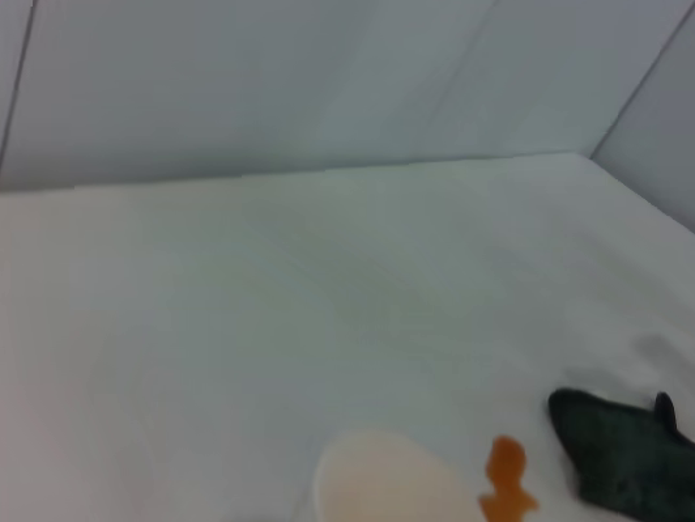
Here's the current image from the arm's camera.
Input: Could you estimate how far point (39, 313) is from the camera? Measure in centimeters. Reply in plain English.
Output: The distance between the lens and point (39, 313) is 40.6 cm.
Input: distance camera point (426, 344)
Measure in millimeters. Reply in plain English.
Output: From the lens, point (426, 344) is about 532 mm away.
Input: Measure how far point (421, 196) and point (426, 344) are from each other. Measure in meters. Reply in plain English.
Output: The distance separating point (421, 196) and point (426, 344) is roughly 0.223 m.
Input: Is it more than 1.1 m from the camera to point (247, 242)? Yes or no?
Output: no
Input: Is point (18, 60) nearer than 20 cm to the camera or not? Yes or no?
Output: no
